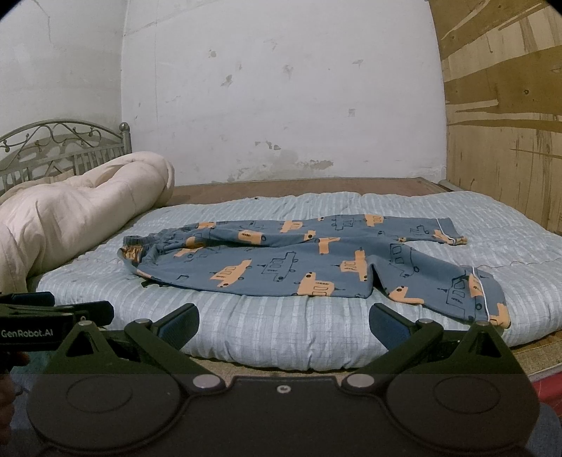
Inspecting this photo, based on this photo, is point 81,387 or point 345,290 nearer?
point 81,387

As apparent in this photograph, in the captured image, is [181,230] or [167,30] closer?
[181,230]

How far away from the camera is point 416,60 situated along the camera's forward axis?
1194mm

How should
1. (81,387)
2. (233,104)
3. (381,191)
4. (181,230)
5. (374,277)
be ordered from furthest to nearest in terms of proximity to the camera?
(233,104), (381,191), (181,230), (374,277), (81,387)

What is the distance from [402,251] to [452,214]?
13.58 inches

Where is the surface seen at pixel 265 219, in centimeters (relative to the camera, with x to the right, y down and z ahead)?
(-4.8, -6.0, 67.0)

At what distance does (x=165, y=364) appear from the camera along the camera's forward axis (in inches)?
2.44

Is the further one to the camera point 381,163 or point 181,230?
point 381,163

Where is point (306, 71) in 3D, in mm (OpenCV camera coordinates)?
(134, -1055, 1377)

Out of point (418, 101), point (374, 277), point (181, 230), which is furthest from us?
point (418, 101)

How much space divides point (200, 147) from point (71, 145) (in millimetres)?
947

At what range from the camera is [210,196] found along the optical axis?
1317 millimetres

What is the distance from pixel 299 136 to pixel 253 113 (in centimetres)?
33.8

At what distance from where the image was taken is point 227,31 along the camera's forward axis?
1.333m

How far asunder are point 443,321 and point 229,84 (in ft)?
5.801

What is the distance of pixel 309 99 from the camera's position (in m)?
1.442

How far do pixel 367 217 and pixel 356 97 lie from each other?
1.172 meters

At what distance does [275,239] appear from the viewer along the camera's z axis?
1.516 ft

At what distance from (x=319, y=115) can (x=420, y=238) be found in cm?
128.5

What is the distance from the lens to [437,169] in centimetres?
142.7

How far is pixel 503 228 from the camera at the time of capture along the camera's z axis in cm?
45.3

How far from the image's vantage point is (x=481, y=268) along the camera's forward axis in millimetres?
325

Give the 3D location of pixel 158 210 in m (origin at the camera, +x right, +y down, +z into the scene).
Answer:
(-0.464, -0.118, 0.888)
